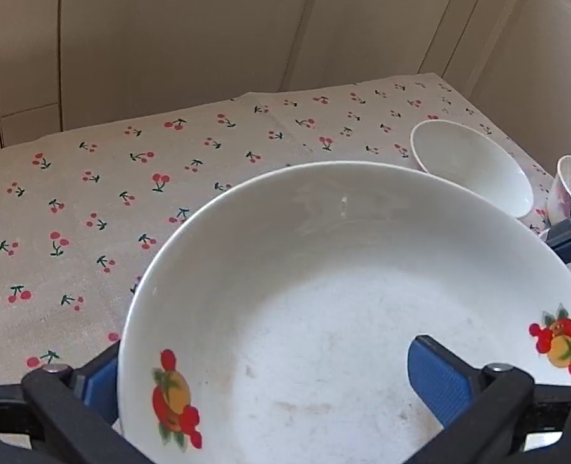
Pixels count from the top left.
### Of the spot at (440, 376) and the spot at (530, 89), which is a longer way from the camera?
spot at (530, 89)

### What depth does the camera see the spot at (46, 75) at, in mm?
507

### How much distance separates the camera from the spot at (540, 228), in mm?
396

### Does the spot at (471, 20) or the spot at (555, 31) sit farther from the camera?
spot at (471, 20)

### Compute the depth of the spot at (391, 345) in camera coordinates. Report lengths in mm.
172

